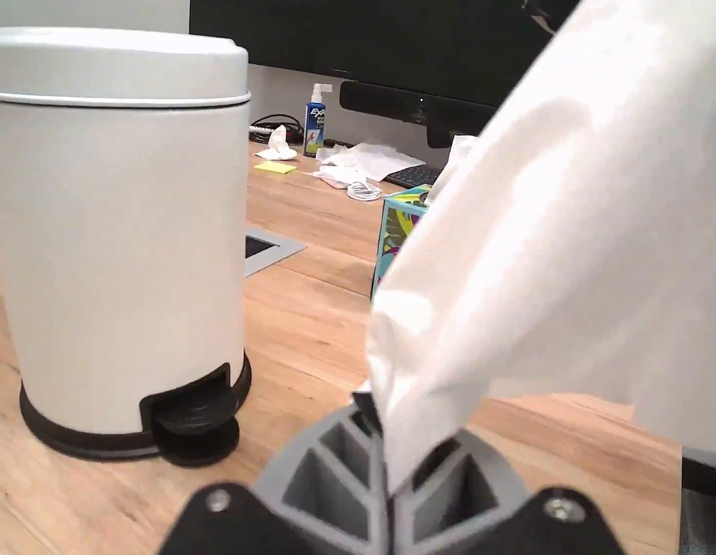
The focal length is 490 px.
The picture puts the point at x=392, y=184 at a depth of 1120 mm.
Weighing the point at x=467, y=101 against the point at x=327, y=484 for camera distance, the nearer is the point at x=327, y=484.
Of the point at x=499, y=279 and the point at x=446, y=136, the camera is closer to the point at x=499, y=279.
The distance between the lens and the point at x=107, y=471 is 315 mm.
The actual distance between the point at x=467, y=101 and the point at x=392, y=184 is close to 275 mm.
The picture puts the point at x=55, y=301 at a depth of 279 mm.
